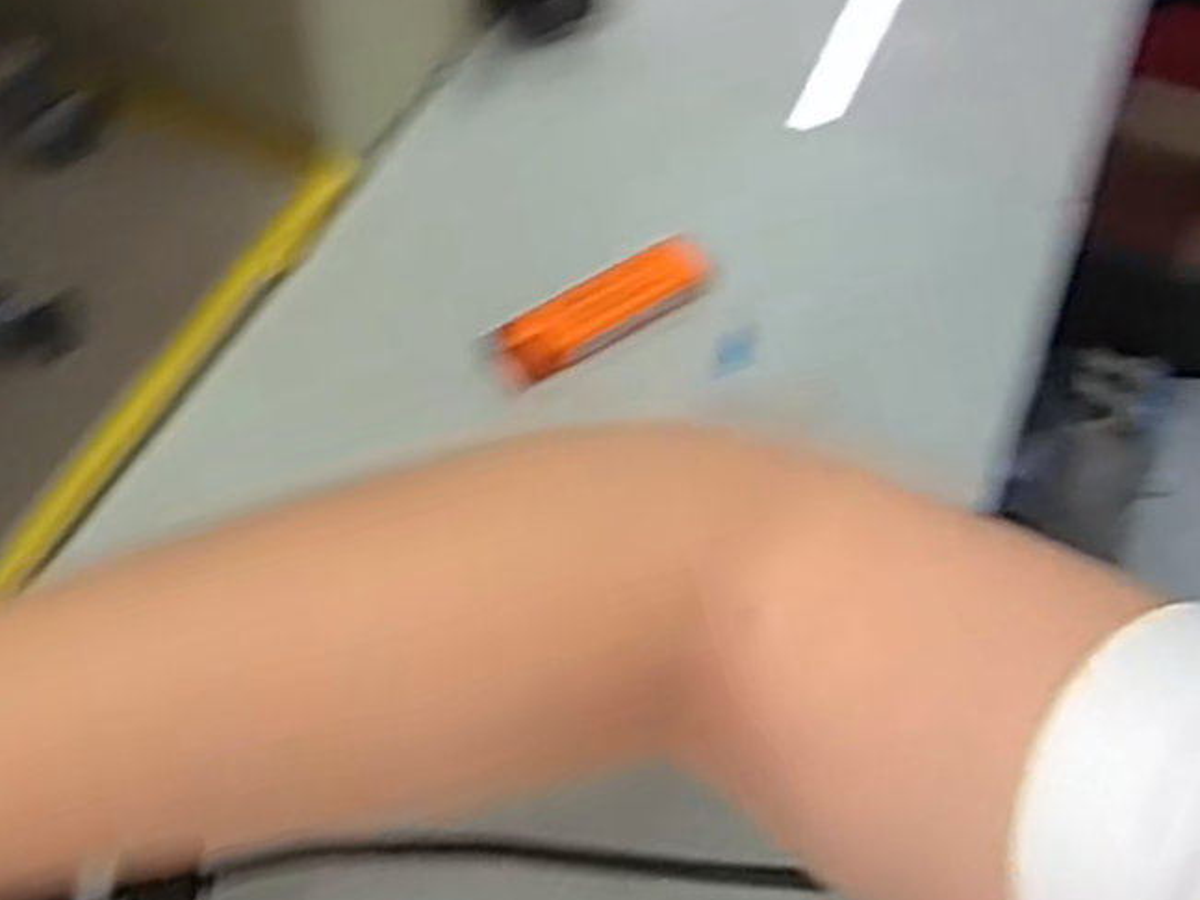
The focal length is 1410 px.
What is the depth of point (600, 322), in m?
0.482
